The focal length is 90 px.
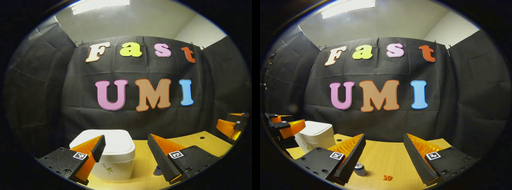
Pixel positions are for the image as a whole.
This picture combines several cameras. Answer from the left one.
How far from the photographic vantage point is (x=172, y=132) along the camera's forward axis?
2.058ft

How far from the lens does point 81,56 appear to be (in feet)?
2.48

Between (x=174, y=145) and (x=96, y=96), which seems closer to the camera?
(x=174, y=145)

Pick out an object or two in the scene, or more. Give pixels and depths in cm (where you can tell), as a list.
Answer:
- wooden table (142,160)
- white desktop bin (113,155): 16.6 cm

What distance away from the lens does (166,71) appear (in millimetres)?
663

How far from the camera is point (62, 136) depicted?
0.60 meters

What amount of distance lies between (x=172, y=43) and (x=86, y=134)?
46.68 inches

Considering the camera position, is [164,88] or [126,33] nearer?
[164,88]

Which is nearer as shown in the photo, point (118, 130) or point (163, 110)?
point (118, 130)

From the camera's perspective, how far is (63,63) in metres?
0.63

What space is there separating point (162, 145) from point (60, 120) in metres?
0.95

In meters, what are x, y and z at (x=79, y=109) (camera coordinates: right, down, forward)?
(-0.450, 0.149, 0.697)

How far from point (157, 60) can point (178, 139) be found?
0.82m

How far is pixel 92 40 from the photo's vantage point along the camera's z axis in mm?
902

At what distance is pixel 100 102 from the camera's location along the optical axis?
687mm

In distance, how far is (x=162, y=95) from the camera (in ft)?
2.15

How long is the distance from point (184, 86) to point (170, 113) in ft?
1.04

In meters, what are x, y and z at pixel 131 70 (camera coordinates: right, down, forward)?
(0.049, -0.236, 0.690)
